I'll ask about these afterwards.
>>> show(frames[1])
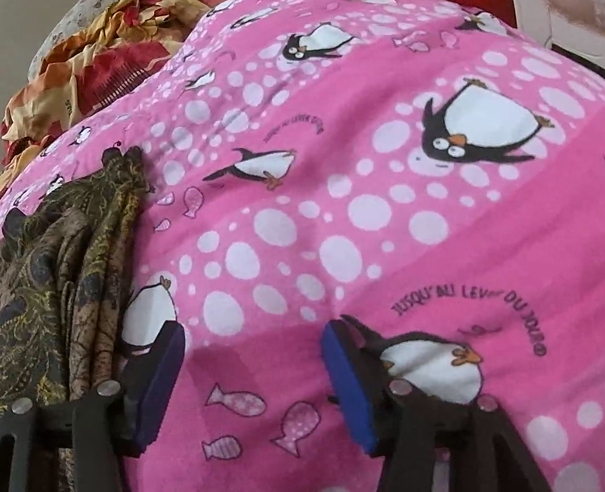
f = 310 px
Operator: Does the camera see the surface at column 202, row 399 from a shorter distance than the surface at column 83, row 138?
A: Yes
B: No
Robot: A: Yes
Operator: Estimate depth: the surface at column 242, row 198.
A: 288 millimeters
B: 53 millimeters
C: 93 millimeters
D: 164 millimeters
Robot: D: 164 millimeters
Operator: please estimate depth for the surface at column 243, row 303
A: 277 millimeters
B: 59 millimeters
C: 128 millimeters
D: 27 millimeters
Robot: C: 128 millimeters
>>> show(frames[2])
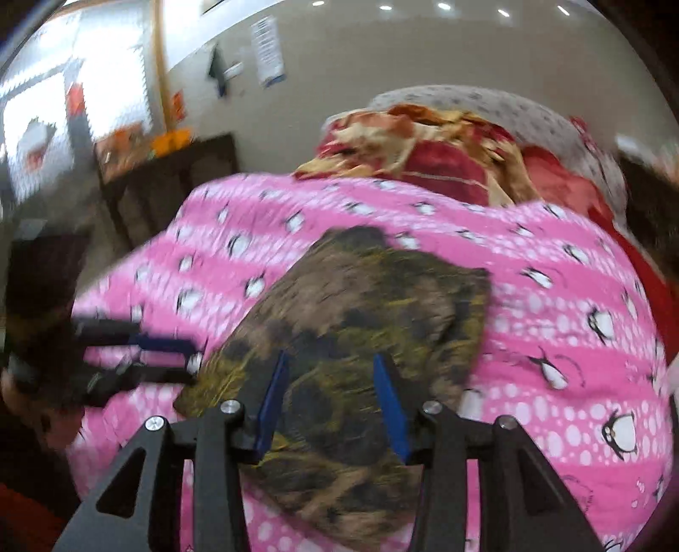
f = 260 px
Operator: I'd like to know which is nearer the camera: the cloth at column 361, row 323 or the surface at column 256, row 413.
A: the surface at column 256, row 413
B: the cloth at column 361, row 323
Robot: A: the surface at column 256, row 413
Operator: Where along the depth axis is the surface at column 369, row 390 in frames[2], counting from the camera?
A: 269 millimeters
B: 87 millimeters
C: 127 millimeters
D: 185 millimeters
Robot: D: 185 millimeters
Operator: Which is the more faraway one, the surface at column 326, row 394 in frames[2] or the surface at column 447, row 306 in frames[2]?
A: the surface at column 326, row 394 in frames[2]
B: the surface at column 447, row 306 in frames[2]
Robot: B: the surface at column 447, row 306 in frames[2]
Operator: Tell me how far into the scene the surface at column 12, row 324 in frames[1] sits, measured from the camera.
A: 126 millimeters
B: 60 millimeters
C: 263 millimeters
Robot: A: 126 millimeters
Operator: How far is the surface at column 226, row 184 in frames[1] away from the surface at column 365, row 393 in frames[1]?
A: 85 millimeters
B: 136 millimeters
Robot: B: 136 millimeters
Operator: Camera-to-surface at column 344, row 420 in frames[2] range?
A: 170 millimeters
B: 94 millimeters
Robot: A: 170 millimeters
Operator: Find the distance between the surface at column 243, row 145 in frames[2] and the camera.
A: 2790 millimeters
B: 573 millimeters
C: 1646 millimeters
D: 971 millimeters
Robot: C: 1646 millimeters
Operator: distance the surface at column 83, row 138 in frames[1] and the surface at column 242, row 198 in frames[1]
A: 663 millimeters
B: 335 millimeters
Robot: B: 335 millimeters
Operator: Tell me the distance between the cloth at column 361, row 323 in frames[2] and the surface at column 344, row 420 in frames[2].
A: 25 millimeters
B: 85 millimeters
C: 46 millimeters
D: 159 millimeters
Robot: B: 85 millimeters
